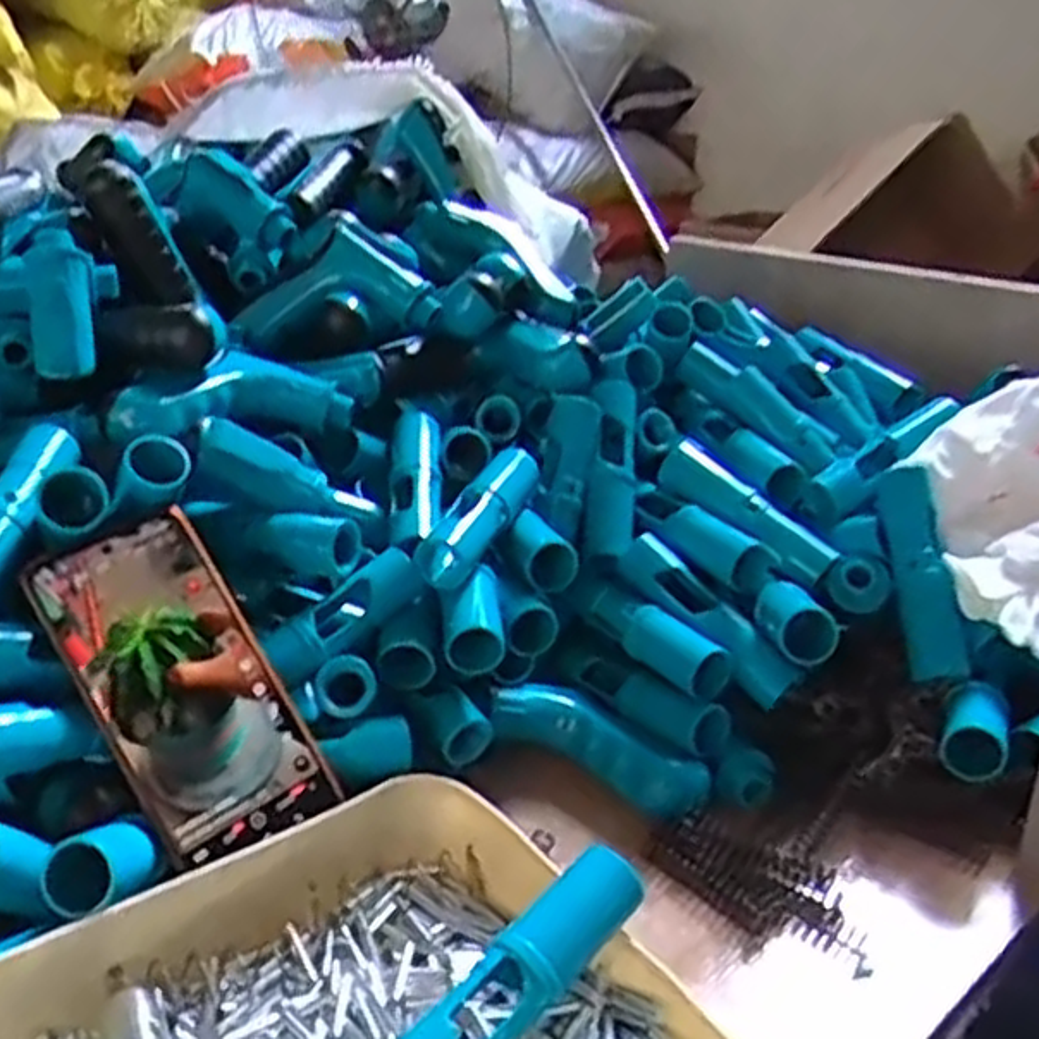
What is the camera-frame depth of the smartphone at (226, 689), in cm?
47.2
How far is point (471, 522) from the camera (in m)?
0.572
